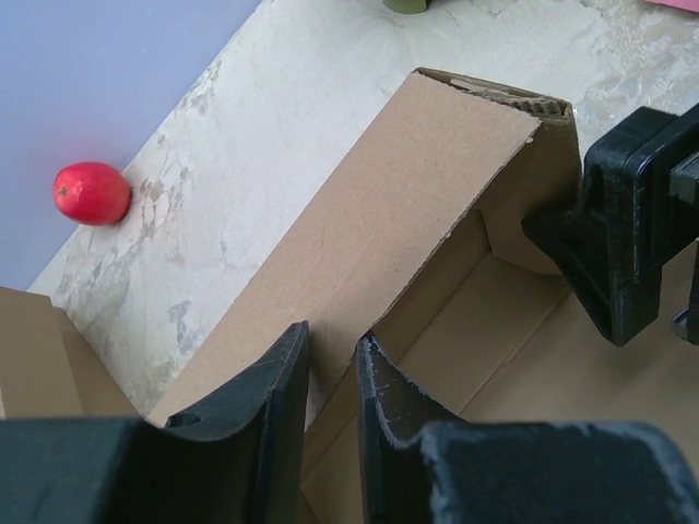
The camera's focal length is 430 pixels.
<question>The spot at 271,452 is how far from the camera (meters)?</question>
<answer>It's about 0.085 m away.</answer>
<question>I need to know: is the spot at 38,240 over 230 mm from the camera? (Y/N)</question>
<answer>Y.</answer>
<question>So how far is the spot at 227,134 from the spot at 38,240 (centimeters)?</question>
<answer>Around 31.1 cm, point to point.</answer>
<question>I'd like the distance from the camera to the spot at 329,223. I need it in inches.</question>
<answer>Its depth is about 6.2 in.</answer>
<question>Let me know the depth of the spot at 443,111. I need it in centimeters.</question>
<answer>The spot at 443,111 sits about 14.3 cm away.</answer>
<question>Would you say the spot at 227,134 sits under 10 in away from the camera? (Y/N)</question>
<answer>N.</answer>
